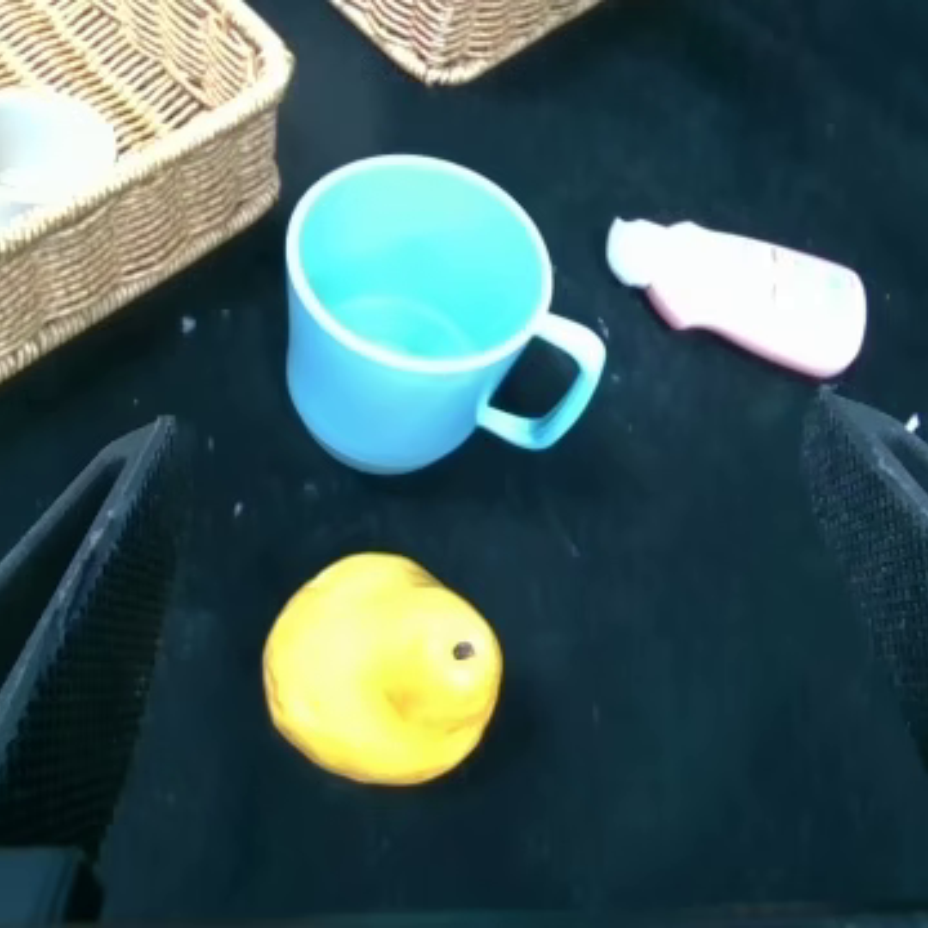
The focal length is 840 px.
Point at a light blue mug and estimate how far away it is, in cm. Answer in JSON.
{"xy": [418, 248], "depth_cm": 29.4}
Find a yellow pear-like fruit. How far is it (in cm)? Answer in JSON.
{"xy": [382, 648], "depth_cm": 22.5}
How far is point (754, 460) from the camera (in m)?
0.357
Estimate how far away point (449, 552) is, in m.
0.312
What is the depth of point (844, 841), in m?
0.294
